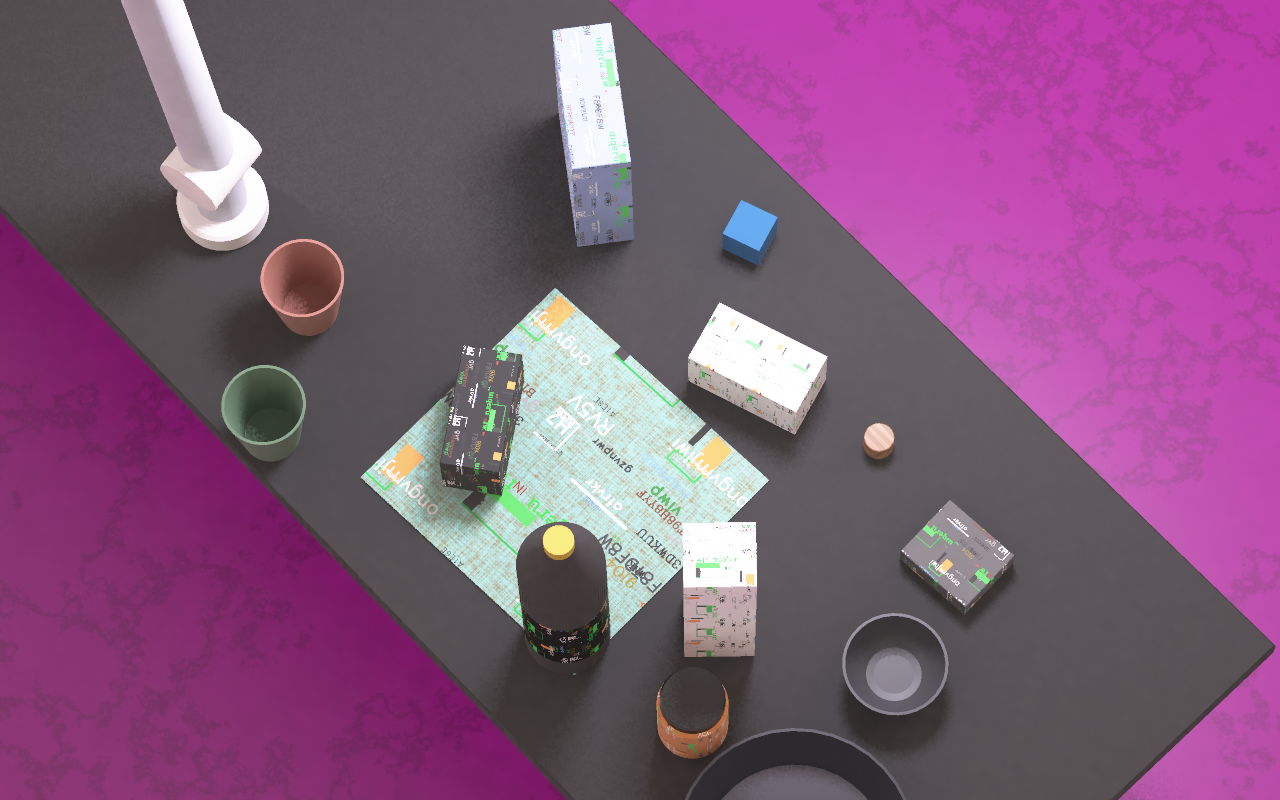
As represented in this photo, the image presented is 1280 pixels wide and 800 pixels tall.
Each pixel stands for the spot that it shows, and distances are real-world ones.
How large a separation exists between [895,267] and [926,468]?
0.796 meters

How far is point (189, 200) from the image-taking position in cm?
483.4

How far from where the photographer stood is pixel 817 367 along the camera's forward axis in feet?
15.500

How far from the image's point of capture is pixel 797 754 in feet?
15.242

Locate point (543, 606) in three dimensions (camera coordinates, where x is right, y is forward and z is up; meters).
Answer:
(-0.094, 4.481, -0.200)

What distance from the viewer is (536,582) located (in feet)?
14.636

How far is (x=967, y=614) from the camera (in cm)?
471.0

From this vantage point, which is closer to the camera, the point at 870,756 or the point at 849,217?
the point at 870,756

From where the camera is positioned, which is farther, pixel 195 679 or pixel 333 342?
pixel 195 679

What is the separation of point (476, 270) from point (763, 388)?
1.133ft

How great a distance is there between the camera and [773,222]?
4809 mm

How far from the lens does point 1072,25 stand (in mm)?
5626

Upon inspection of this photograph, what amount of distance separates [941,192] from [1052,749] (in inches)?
42.52

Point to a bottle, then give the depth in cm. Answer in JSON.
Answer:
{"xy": [564, 597], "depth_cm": 446.4}

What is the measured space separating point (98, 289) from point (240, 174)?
227 mm

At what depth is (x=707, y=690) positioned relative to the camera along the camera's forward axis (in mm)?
4580

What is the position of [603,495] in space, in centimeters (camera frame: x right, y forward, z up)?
(-3.8, 475.5, -9.8)
